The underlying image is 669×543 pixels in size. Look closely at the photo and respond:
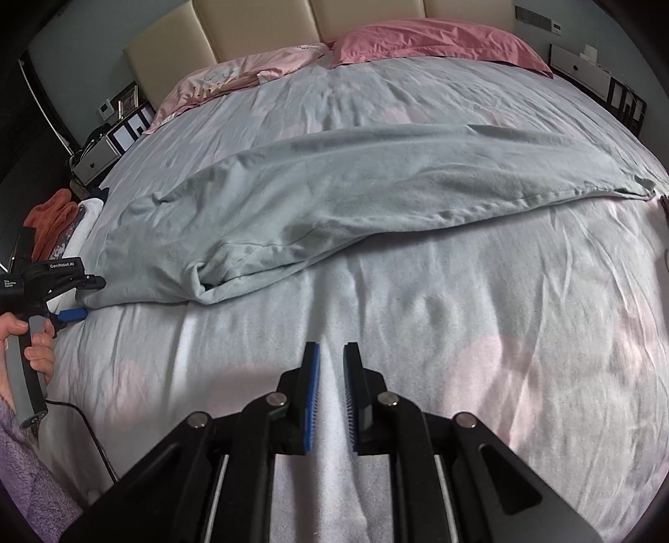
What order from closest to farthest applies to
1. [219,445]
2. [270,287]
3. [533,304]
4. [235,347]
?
[219,445] < [533,304] < [235,347] < [270,287]

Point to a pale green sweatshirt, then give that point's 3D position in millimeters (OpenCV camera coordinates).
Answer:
[376, 183], at (38, -82, 202)

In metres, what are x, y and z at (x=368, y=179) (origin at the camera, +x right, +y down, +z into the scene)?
(0.033, -0.090, 0.211)

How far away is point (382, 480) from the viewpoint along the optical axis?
3.95 inches

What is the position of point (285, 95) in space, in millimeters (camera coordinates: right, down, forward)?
(-97, -397, 437)

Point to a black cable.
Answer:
(92, 434)

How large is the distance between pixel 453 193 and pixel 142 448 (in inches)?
12.37

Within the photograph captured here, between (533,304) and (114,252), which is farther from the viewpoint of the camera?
(114,252)

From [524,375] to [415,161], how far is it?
0.660ft

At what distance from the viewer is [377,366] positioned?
0.135 meters

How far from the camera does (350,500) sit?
98 mm

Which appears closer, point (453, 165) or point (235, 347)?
point (235, 347)

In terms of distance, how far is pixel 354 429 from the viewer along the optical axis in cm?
7.1

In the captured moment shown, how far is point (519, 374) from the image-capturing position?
0.109 m

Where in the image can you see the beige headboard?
[250,25]

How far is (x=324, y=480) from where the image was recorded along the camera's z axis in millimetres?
106

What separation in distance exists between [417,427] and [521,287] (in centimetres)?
12.8

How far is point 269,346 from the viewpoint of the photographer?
0.519 feet

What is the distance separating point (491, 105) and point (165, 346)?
51.6 centimetres

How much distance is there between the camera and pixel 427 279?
0.156m
